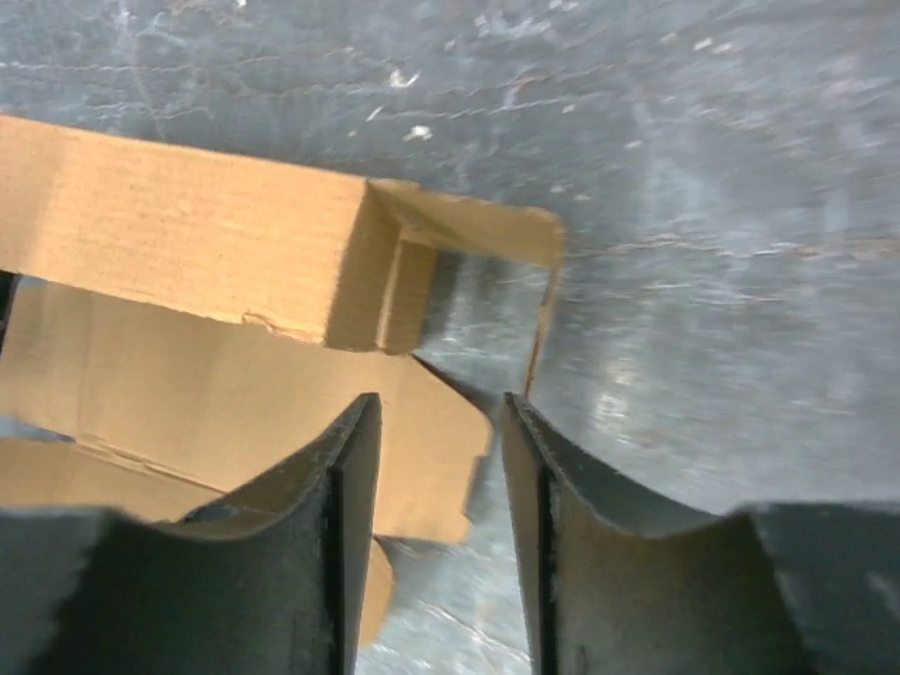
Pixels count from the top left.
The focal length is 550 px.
Project the fingertip-to-box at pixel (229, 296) vector onto the approach axis: how long is it?
0.029 metres
Is the gripper to the left of the box in the image?
no
